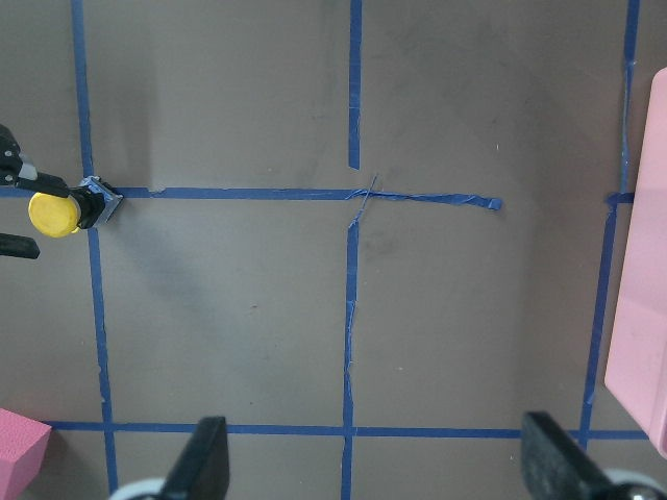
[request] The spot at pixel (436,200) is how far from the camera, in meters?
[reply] Somewhere near 0.440 m.
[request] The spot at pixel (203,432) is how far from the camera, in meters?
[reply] Somewhere near 0.134 m.
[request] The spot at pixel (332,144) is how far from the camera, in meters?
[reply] Somewhere near 0.432 m.
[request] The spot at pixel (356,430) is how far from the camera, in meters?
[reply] Somewhere near 0.485 m.
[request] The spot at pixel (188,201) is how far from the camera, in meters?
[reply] Somewhere near 0.444 m.
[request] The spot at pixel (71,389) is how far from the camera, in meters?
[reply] Somewhere near 0.482 m.
